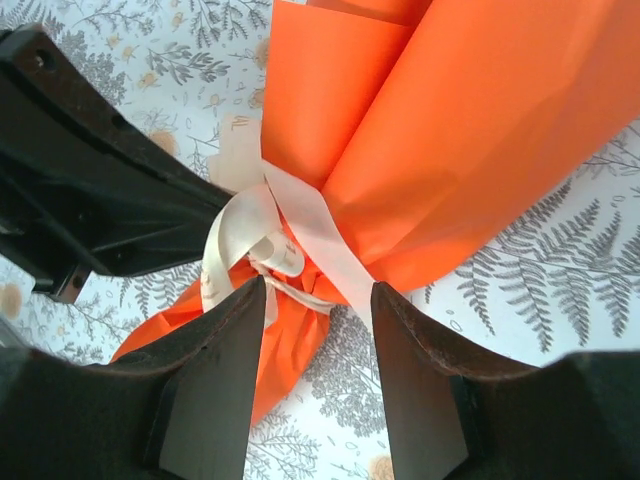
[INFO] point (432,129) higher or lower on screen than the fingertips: higher
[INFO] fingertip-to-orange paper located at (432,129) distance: 94 mm
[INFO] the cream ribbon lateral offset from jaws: left 31 mm
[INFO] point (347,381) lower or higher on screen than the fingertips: lower
